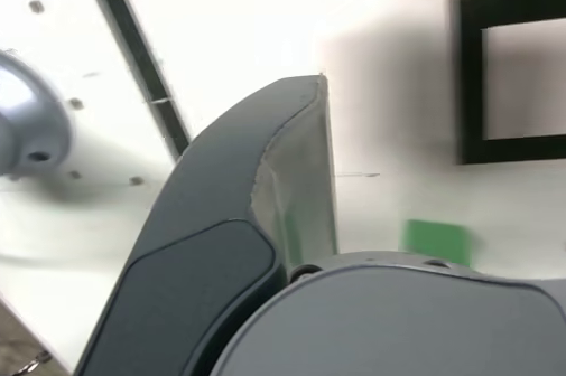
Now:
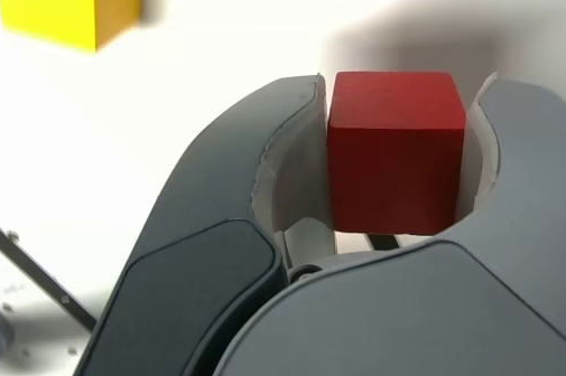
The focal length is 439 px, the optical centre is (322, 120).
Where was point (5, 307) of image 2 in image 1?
[72, 102]
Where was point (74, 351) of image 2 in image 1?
[137, 182]
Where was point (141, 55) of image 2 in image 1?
out of view
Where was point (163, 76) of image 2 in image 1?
out of view
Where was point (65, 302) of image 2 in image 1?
[160, 102]
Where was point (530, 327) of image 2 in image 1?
on the gripper
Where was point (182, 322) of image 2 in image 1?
on the gripper
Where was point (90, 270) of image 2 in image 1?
[214, 56]
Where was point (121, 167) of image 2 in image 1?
out of view
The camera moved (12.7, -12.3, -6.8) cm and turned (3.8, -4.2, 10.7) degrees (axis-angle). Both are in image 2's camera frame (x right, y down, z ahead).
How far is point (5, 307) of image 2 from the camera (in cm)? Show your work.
Same point in image 1: (72, 102)
Lens distortion: small
With the camera's turn undone = (72, 102) rotated by (-3.8, 4.2, -10.7) degrees = (116, 173)
Disparity in y = 173 − 307 = -134 px
Pixels from centre = 173 − 120 = 53 px
Depth = (focal length × move down − pixels from centre × move ahead) ÷ disparity = (439 × (-12.3) − 53 × (-6.8)) ÷ (-134) = (-5399.7 − (-360.4)) ÷ (-134) = -5039.3 ÷ (-134) = 37.6 cm
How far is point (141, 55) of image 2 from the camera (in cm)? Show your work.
Same point in image 1: out of view, so can't triangulate
Depth by eye ≈ 22.5 cm
